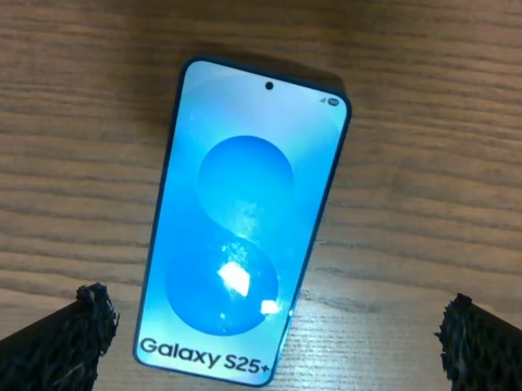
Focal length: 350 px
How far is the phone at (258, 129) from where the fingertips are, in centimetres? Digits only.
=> 8.5
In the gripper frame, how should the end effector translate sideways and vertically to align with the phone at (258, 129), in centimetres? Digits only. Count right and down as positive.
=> -0.7, -3.0
